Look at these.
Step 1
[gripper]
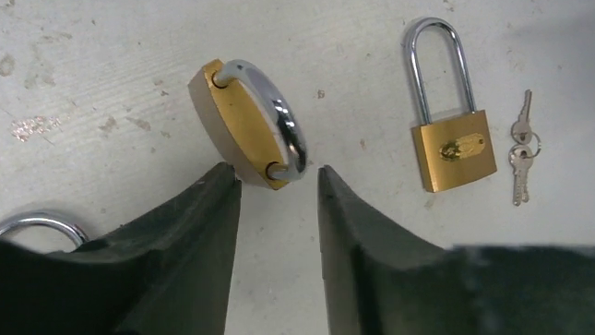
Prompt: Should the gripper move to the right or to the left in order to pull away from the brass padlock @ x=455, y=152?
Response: Left.

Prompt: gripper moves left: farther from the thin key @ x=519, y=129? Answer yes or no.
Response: Yes.

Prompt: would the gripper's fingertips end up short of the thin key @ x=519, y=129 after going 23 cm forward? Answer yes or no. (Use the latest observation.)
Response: No.

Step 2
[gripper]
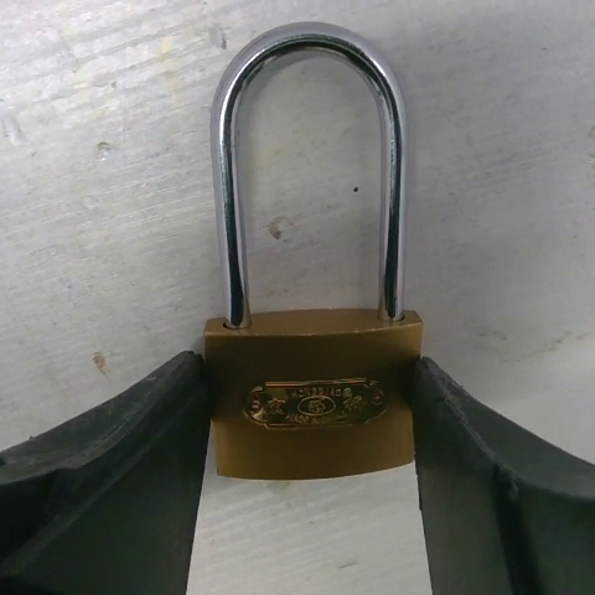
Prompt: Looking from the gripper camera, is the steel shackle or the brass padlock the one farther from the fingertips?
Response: The steel shackle.

